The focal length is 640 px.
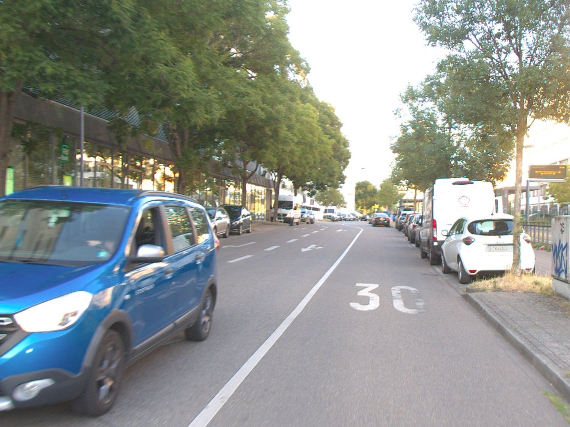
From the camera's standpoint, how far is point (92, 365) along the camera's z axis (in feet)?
14.8

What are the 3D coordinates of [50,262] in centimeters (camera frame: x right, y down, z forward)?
(-186, 37, 524)

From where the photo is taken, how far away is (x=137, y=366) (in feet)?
17.8

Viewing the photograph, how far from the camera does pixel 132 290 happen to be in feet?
17.2

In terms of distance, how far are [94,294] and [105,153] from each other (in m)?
26.8

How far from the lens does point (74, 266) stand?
5.10 metres

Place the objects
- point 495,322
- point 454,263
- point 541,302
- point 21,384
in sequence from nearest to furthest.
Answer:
point 21,384
point 495,322
point 541,302
point 454,263

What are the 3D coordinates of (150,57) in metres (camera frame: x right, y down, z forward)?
(-2.52, -2.81, 12.22)

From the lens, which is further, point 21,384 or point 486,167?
point 486,167

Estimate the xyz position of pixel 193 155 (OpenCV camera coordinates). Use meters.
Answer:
(-3.74, -2.27, 26.50)

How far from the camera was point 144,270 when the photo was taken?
17.8ft

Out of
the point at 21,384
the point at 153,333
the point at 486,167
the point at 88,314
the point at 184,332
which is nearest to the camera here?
the point at 21,384

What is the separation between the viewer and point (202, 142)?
1118 inches

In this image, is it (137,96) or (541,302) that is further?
(137,96)

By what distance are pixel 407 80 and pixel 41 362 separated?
922 inches

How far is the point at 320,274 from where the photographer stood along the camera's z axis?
16.7 m

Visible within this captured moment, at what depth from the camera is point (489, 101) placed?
42.1ft

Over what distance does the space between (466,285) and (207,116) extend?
7498mm

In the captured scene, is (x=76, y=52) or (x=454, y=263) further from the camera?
(x=454, y=263)

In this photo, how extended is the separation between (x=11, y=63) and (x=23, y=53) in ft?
0.87

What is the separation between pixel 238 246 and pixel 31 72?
1781 centimetres

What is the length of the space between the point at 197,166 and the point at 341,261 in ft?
28.7

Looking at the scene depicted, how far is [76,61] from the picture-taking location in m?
12.0
